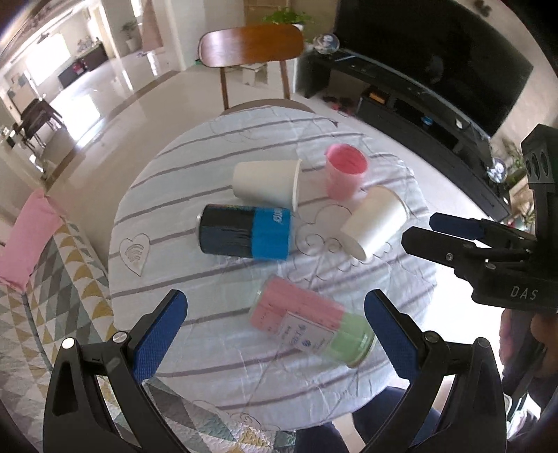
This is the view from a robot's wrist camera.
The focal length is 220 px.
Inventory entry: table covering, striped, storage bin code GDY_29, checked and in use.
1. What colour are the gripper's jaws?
The gripper's jaws are black.
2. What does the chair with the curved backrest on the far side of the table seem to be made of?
Brown wood
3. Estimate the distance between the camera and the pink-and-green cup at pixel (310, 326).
About 18.9cm
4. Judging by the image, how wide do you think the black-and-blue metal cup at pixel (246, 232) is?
About 6.0cm
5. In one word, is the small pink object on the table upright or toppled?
Upright
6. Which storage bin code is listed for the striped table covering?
GDY_29
